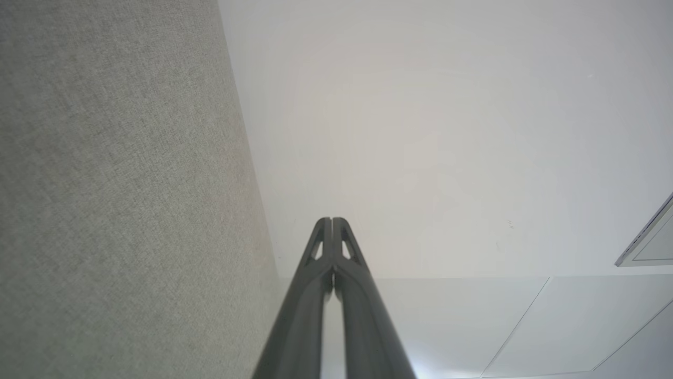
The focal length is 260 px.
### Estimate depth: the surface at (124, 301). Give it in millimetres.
~157 millimetres

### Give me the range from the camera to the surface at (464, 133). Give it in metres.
~0.526 metres

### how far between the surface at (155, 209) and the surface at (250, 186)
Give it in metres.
~0.199 metres

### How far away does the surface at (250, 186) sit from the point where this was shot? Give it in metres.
~0.382 metres

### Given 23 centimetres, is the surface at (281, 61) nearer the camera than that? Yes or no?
No

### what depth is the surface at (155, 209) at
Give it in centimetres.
~18.4 centimetres

